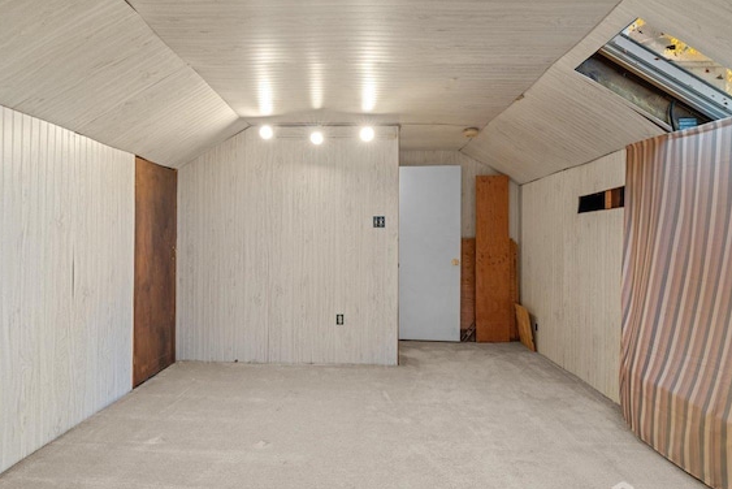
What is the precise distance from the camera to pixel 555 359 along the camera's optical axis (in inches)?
192

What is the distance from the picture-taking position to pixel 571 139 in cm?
399

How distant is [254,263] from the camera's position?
4802 mm

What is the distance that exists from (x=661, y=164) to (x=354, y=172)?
280 centimetres

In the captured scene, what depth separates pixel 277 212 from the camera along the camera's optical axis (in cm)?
481

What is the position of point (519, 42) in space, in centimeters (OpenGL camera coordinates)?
(95, 126, -277)

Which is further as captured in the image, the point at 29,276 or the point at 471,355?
the point at 471,355

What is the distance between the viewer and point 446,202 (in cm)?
597

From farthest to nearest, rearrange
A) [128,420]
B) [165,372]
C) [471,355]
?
[471,355] → [165,372] → [128,420]

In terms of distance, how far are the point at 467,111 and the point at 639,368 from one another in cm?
262

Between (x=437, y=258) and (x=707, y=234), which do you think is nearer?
(x=707, y=234)

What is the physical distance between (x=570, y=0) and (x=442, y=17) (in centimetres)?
64

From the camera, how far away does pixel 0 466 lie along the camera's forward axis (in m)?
2.42

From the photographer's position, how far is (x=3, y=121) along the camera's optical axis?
244cm

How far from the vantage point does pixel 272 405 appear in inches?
140

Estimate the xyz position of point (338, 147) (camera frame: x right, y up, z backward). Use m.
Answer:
(-0.30, 1.06, -4.83)

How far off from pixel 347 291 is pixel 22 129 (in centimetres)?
312

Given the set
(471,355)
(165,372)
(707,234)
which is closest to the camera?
(707,234)

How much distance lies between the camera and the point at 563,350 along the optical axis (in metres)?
4.69

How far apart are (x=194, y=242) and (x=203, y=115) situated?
59.5 inches

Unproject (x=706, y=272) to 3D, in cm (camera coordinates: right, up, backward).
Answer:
(194, -16, -255)

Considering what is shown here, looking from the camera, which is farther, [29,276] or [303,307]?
[303,307]

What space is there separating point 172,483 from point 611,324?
3464 millimetres
